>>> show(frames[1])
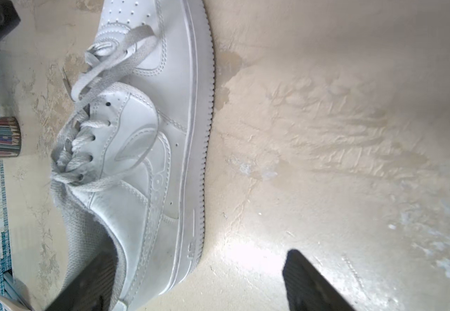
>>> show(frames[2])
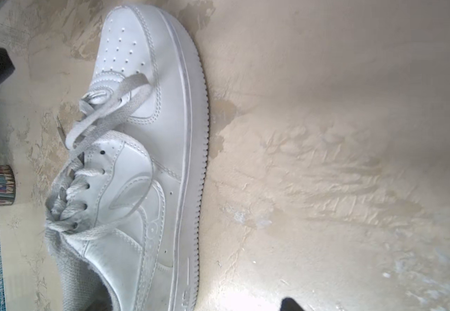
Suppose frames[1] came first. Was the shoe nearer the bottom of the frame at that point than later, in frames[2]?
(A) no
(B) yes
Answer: (A)
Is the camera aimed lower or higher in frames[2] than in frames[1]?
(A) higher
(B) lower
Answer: (A)
